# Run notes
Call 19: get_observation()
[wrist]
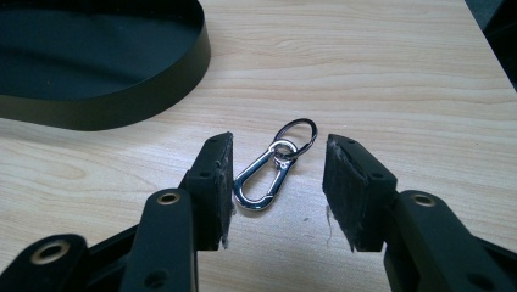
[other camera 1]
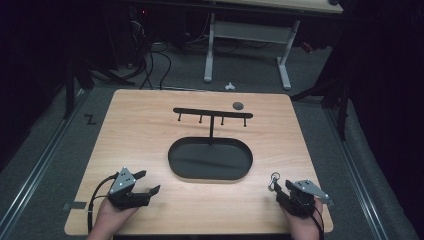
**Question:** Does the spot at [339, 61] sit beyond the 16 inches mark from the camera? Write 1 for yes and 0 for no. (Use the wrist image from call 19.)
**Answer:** 0

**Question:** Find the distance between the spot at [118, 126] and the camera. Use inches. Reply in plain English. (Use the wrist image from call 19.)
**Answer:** The spot at [118, 126] sits about 7.1 inches away.

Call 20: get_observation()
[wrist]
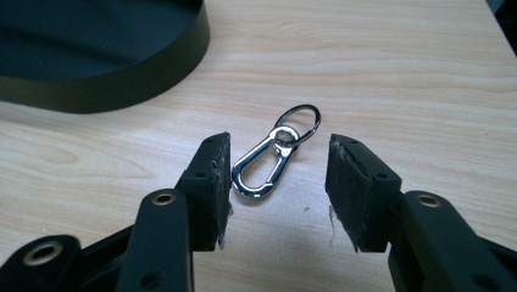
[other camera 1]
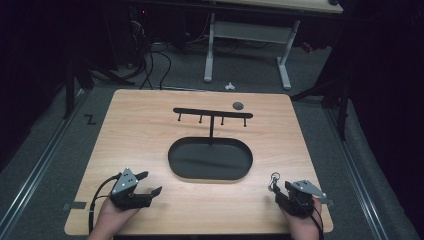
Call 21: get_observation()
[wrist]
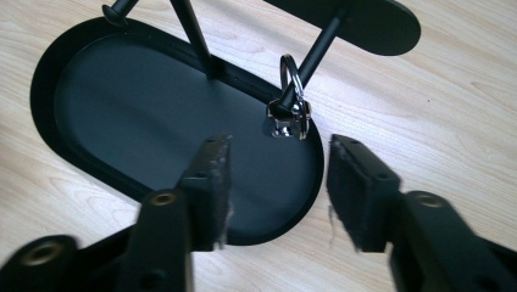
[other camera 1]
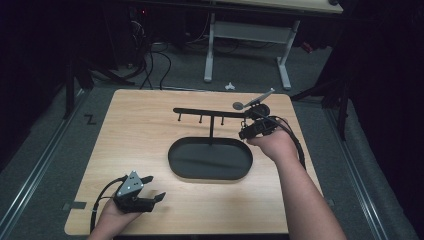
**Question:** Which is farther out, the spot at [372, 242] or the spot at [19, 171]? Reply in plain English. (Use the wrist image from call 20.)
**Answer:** The spot at [19, 171] is further.

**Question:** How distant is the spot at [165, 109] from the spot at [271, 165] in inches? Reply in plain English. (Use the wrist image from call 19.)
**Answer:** My estimate is 3.5 inches.

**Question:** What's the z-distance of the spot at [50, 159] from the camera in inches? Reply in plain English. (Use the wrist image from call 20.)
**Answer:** It's 6.1 inches away.

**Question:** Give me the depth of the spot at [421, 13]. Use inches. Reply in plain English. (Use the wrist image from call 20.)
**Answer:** The camera is 9.1 inches from the spot at [421, 13].

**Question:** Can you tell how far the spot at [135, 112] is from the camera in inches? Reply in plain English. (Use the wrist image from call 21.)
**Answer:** 11.1 inches or so.

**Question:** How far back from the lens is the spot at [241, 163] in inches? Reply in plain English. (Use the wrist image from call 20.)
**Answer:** 5.7 inches.

